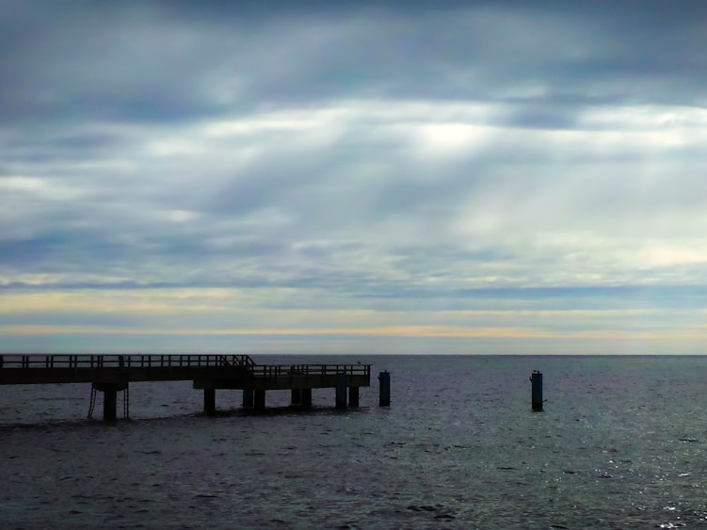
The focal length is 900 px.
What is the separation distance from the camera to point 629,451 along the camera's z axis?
48399 millimetres

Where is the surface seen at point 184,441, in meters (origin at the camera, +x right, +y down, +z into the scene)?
(-9.47, 9.91, 51.25)

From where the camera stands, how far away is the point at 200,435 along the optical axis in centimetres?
5439

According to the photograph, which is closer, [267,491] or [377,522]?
[377,522]

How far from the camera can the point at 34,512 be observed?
29.8m

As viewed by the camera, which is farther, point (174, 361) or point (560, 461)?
point (174, 361)

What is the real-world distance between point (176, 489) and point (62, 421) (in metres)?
34.1

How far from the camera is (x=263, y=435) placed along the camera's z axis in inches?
2149

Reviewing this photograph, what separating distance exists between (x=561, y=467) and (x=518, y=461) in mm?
2513

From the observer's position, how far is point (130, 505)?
103 feet

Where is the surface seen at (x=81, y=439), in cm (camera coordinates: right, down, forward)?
(-1529, 980, 5146)

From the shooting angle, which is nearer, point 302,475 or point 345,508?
point 345,508

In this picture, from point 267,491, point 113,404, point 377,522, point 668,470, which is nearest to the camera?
point 377,522

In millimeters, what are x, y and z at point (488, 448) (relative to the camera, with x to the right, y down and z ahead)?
(7418, 10116, 49576)

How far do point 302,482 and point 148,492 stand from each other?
20.6ft

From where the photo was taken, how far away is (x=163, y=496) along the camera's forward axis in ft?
109

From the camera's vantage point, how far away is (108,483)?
36.2m

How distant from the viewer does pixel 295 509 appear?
30.9 meters

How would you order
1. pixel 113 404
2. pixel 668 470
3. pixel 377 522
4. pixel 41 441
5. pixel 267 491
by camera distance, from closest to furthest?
pixel 377 522 → pixel 267 491 → pixel 668 470 → pixel 41 441 → pixel 113 404

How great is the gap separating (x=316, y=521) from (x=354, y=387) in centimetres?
4468

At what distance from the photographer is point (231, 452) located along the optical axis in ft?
151

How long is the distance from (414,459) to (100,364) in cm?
2389

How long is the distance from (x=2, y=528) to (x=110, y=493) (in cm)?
666
